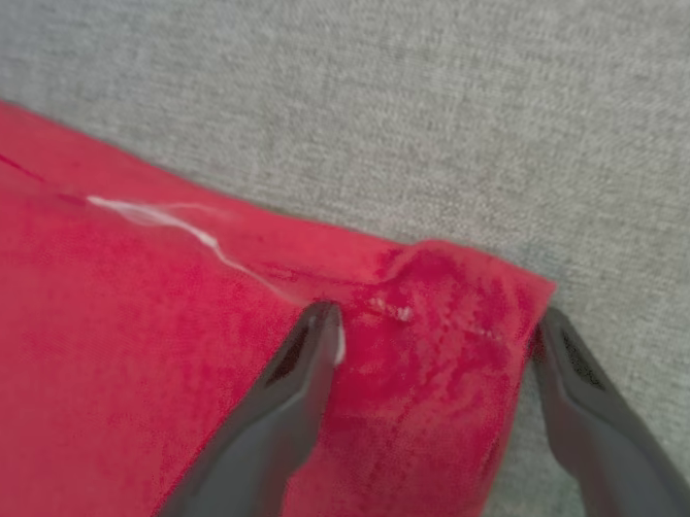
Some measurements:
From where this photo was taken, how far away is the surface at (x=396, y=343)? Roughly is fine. The depth is 0.10 metres.
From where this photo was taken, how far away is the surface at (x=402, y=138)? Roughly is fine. The depth is 0.10 metres.
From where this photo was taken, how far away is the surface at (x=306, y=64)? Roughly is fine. The depth is 0.10 metres.
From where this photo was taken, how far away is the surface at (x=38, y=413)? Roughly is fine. The depth is 0.12 metres.
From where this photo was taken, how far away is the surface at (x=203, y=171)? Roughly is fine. The depth is 0.11 metres.
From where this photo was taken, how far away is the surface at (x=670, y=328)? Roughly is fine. The depth is 0.09 metres.
